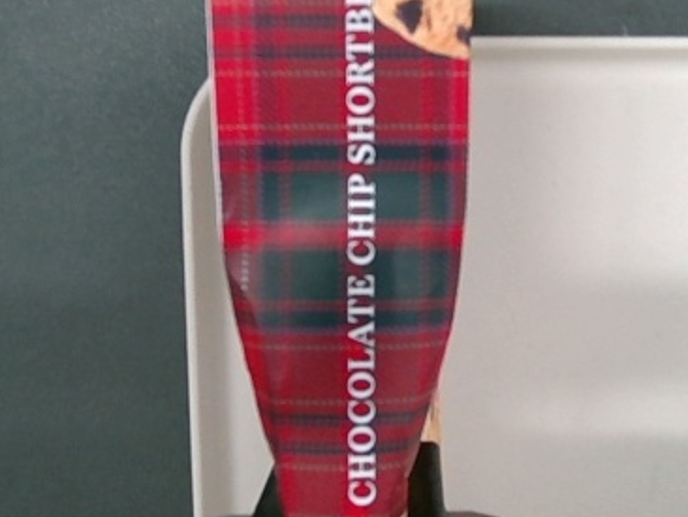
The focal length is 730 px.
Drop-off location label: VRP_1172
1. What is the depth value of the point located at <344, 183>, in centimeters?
Looks like 11.0cm.
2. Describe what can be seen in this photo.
A red tartan package with white lettering for chocolate chip shortbread runs down the photo, with part of a cookie pictured near its top. Its lower end narrows between dark pieces at the bottom edge that look like gripper fingers. Behind it are a white tray with a rounded corner and a dark grey-green surface.
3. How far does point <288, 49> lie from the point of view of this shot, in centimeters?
Depth: 10.8cm.
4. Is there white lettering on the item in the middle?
Yes, there is.
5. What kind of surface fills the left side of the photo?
A plain dark grey-green surface
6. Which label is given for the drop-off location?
VRP_1172
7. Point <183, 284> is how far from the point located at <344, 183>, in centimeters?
Somewhere around 14.2cm.
